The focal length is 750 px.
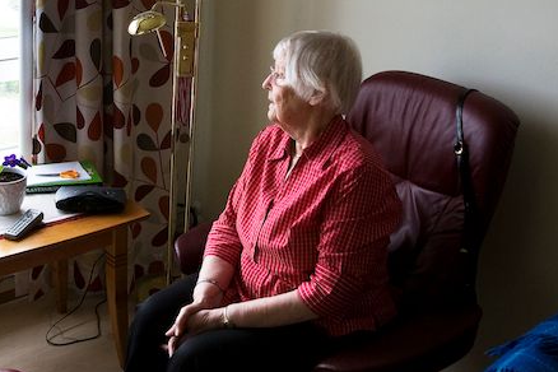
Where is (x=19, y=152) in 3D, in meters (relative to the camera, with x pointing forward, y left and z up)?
(2.72, 0.98, 0.12)

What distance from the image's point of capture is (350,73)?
73.1 inches

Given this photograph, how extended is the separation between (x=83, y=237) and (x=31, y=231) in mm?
157

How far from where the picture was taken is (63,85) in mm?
2583

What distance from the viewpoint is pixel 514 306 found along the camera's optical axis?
7.85 ft

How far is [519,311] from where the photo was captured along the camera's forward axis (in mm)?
2385

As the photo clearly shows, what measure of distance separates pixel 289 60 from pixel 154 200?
1.26m

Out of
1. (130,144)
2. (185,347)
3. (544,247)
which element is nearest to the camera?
(185,347)

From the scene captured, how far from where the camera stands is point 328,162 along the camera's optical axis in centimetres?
186

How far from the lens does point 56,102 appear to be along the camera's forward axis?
259cm

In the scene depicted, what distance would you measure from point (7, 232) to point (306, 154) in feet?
2.91

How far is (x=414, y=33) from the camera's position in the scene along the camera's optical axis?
2.38m

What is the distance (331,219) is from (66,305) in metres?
1.43

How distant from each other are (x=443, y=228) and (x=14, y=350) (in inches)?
59.1

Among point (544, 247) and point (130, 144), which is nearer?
point (544, 247)

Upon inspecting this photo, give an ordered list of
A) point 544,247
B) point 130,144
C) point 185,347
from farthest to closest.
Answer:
point 130,144 > point 544,247 > point 185,347

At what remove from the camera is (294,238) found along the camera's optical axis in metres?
1.86

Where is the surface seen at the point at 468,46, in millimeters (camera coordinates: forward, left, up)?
(2281, -543, 411)

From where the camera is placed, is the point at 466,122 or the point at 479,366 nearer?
the point at 466,122

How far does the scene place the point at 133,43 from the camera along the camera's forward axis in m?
2.68

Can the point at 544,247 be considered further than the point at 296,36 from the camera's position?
Yes

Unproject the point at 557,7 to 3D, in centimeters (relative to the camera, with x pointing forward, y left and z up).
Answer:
(209, -72, 48)

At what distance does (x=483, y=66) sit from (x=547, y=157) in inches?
12.0
